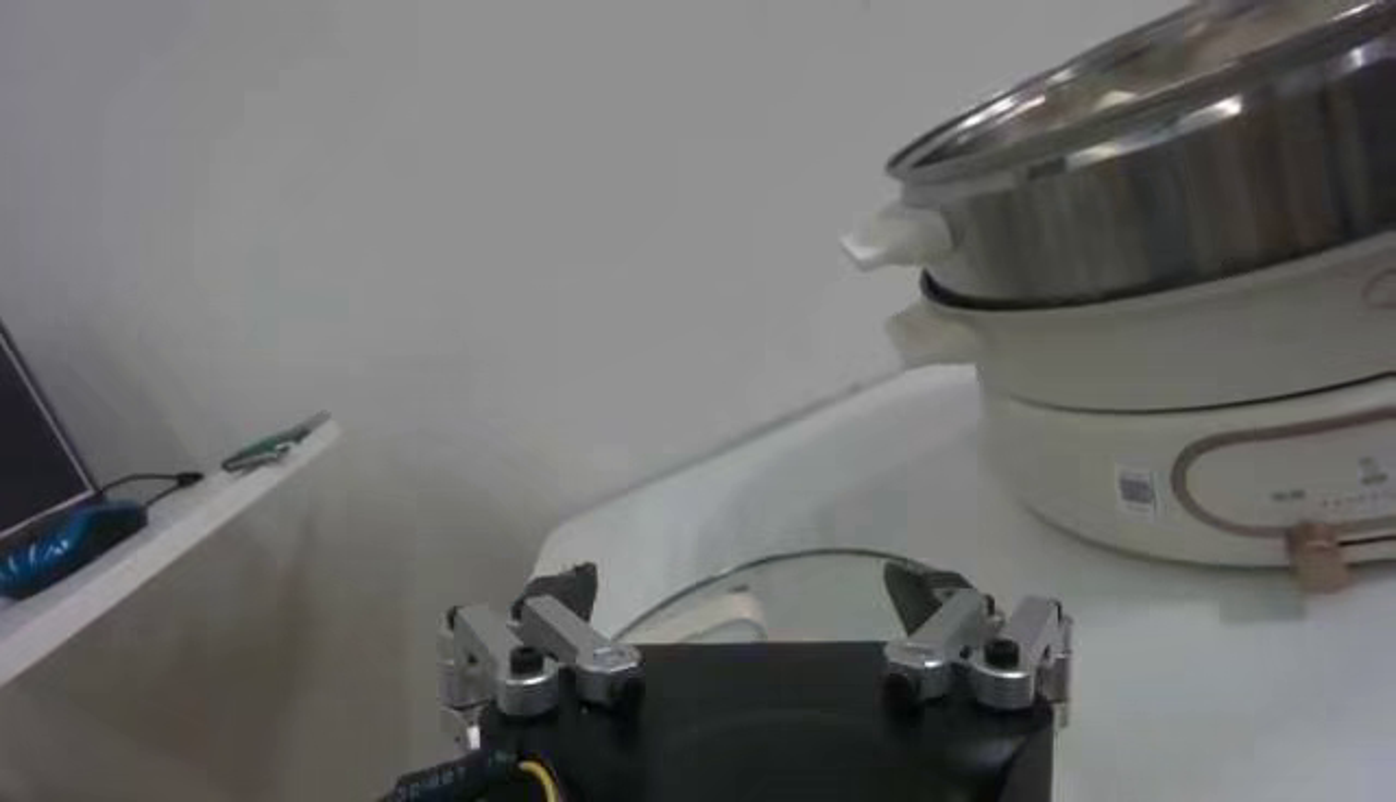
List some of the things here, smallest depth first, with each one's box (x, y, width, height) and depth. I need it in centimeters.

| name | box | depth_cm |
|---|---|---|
| stainless steel steamer pot | [844, 0, 552, 309] | 24.3 |
| white electric cooker | [844, 0, 552, 588] | 26.8 |
| black monitor | [0, 327, 94, 211] | 64.6 |

